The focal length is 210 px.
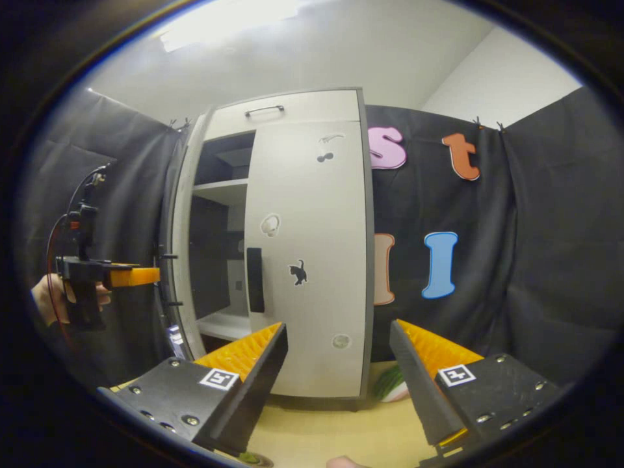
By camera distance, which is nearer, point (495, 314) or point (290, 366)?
point (290, 366)

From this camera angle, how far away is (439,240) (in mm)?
723

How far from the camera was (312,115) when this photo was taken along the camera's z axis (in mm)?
466

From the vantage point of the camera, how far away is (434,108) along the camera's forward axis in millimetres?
1496

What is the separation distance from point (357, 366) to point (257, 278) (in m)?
0.321

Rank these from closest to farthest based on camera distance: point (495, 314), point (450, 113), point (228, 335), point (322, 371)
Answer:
point (322, 371) < point (228, 335) < point (495, 314) < point (450, 113)

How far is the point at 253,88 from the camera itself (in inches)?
59.49

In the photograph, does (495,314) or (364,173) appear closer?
(364,173)

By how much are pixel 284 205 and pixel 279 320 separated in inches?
11.07

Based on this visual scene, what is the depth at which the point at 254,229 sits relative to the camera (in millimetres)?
437

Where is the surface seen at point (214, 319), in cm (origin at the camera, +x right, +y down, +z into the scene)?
(-32.6, 30.9, 57.8)

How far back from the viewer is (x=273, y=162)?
17.63 inches

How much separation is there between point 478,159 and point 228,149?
1.071 meters

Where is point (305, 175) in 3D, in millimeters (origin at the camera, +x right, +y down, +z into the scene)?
(-17, -142, 433)

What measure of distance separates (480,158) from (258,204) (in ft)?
3.327

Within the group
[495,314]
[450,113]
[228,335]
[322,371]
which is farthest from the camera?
[450,113]

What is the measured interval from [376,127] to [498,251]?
2.781 ft

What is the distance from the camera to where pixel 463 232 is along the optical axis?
707 mm

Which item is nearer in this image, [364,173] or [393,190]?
[364,173]

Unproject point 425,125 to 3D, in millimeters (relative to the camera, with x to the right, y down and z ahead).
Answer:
(512, -592, 751)

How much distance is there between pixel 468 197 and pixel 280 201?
793mm

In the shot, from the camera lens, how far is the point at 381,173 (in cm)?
76.1

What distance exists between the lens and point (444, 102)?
1.293 metres
